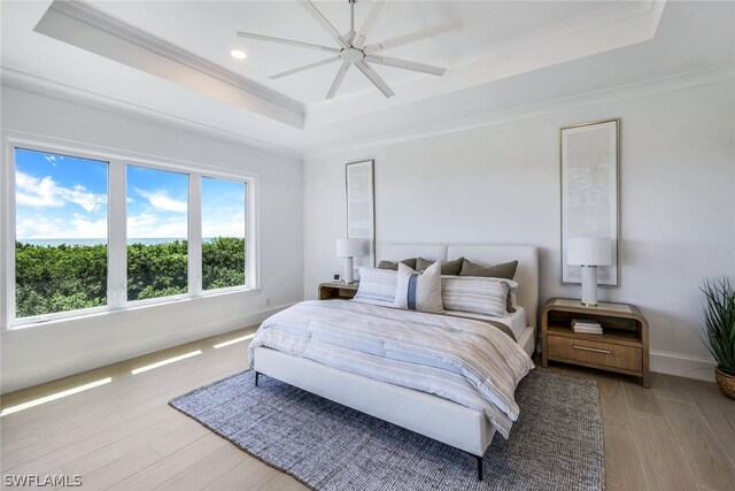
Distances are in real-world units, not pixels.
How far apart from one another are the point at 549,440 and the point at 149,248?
423 cm

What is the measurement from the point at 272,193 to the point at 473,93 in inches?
125

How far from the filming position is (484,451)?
164 centimetres

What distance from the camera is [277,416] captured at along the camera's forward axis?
229 centimetres

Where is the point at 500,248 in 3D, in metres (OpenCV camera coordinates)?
(1.46, 0.04, 3.51)

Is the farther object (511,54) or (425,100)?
(425,100)

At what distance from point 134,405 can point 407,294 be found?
2393 millimetres

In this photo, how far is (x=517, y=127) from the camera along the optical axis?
354 cm

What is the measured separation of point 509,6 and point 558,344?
282 centimetres

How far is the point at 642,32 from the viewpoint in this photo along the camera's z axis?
2270 mm

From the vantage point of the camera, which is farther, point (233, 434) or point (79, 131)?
point (79, 131)

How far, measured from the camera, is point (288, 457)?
1.87 meters

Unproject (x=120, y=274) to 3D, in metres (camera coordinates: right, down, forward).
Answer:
(-2.65, 0.31, 3.41)

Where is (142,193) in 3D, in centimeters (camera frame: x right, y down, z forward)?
(-260, -60, 370)

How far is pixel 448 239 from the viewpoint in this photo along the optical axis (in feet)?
13.1

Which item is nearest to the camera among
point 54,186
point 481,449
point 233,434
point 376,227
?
point 481,449

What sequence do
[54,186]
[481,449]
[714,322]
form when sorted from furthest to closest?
1. [54,186]
2. [714,322]
3. [481,449]

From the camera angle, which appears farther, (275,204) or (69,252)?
(275,204)

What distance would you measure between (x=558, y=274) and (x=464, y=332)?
183 centimetres

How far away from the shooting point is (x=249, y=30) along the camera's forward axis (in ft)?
8.26

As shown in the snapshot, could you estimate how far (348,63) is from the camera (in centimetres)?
222

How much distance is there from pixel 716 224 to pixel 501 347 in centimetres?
232

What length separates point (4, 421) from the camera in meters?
2.27
